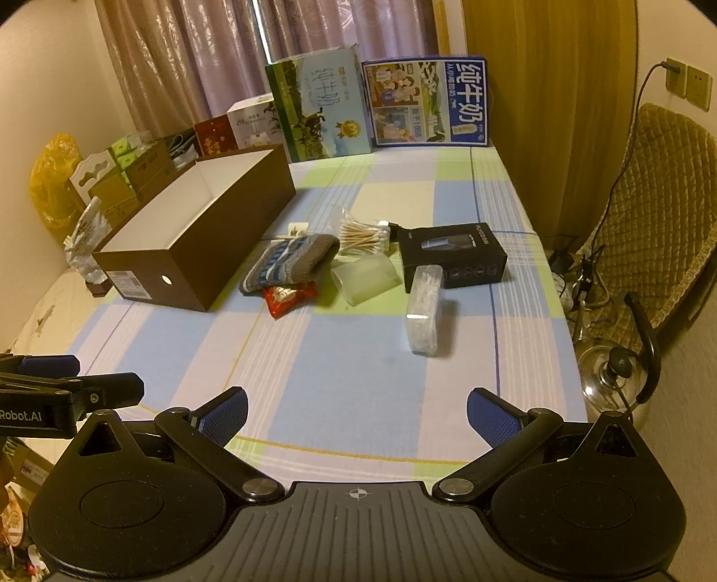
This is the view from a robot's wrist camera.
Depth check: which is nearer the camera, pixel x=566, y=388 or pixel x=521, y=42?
pixel x=566, y=388
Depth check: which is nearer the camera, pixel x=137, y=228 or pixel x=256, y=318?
pixel x=256, y=318
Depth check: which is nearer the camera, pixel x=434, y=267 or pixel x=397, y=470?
pixel x=397, y=470
